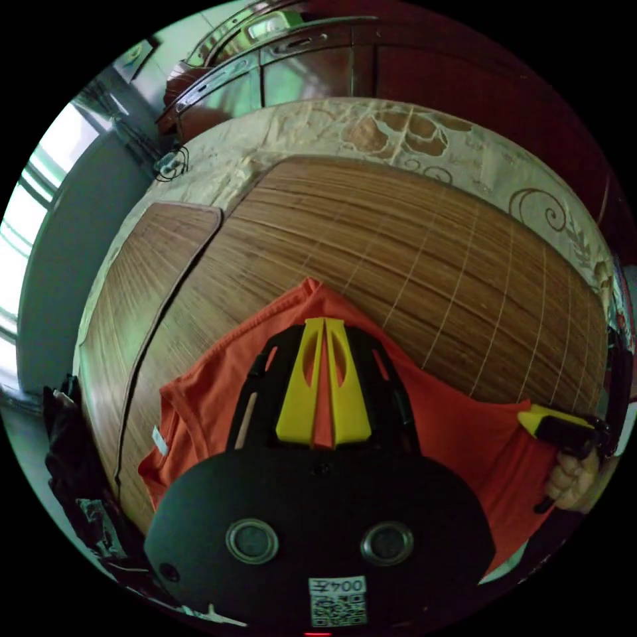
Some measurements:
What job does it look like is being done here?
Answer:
folding or spreading out clothing
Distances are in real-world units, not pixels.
What's the as-the-crow-flies distance from pixel column 393, row 166 to pixel column 418, row 255?
Answer:
approx 24.4 centimeters
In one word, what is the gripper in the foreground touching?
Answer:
shirt
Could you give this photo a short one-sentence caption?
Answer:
Two yellow-tipped grippers handle an orange garment on a bed covered with a bamboo mat.
For the log: distance between pixel column 476, row 279 and the bamboo mat at pixel column 424, row 265?
Answer:
It comes to 8.9 centimeters.
How far is pixel column 454, row 281 away from pixel column 313, row 245?
Answer:
~23.1 centimeters
Distance between pixel column 162, row 324 and pixel column 156, row 332 please
Answer:
Around 2.9 centimeters, point to point.
